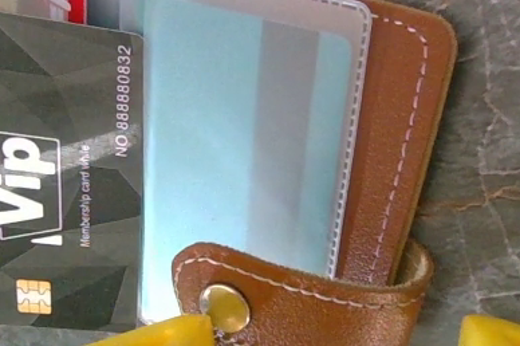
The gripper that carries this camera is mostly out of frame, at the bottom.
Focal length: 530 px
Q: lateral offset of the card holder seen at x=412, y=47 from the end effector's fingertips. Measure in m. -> 0.011 m right, more or less.
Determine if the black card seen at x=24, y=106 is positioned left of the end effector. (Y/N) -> Y
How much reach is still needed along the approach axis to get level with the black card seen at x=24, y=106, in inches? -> Roughly 1.6 in ahead of the tips.
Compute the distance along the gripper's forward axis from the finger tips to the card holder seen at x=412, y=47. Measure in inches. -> The card holder seen at x=412, y=47 is 0.4 in ahead.
